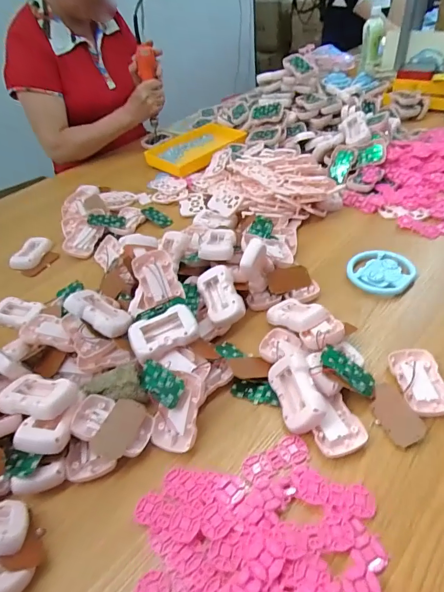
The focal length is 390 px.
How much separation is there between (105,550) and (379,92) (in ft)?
4.34

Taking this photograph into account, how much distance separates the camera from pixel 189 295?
589mm

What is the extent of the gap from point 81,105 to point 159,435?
3.185 feet

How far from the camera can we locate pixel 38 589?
36.3 centimetres

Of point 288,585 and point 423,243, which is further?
point 423,243

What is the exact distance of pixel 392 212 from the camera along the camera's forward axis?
0.76m

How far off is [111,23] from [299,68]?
55.3 centimetres

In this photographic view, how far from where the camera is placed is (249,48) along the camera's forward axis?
2332mm

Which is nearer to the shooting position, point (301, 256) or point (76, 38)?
point (301, 256)

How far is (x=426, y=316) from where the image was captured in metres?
0.56

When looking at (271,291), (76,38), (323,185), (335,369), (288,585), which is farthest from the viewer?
(76,38)

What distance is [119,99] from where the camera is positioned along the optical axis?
1.15 m

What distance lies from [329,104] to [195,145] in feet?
1.21

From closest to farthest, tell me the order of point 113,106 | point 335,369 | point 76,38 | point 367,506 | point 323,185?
point 367,506 → point 335,369 → point 323,185 → point 76,38 → point 113,106

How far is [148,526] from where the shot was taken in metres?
0.39

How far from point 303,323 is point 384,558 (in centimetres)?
26.4

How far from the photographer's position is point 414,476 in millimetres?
402

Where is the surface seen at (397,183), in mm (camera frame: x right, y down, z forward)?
(371, -239, 820)

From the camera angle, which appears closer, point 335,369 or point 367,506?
point 367,506

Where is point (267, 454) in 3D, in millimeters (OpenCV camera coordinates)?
(50, 177, 431)

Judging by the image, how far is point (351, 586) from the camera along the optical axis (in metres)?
0.33

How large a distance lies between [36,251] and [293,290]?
496 millimetres

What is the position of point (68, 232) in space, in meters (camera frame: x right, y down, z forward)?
(-0.312, -0.128, 0.786)
